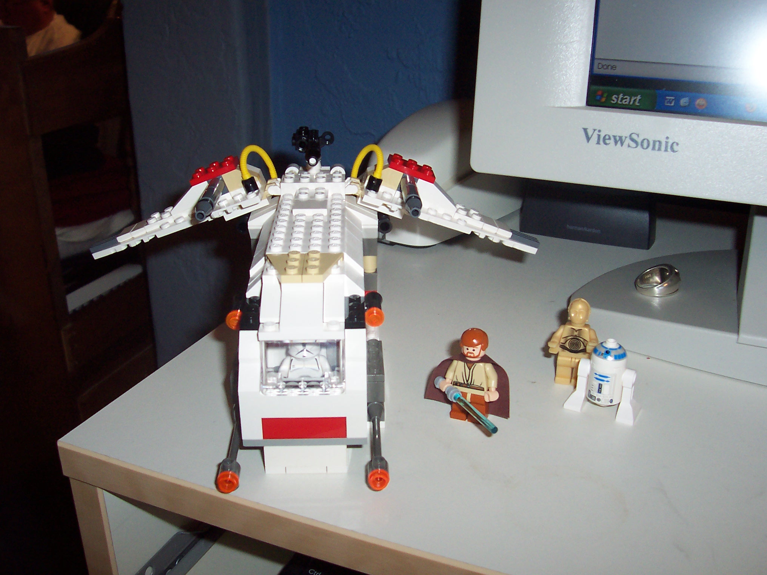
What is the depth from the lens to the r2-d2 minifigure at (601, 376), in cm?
35.8
